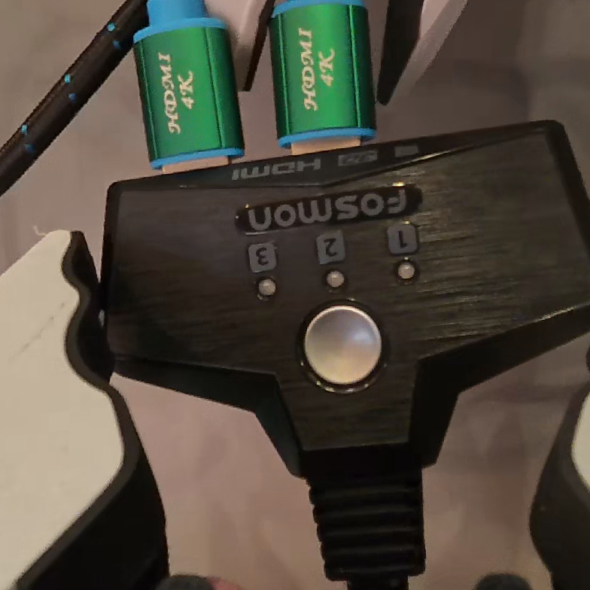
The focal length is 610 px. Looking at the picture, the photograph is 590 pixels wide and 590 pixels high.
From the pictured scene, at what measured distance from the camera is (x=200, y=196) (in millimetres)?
117

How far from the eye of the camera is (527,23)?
0.701 ft

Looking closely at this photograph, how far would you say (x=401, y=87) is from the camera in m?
0.137

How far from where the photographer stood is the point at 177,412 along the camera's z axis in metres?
0.272

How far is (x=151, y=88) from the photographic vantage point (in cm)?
12.0

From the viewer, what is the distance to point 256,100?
0.779 ft

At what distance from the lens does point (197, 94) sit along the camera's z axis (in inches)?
4.65

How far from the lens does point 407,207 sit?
0.108 metres

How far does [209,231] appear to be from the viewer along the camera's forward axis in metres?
0.117
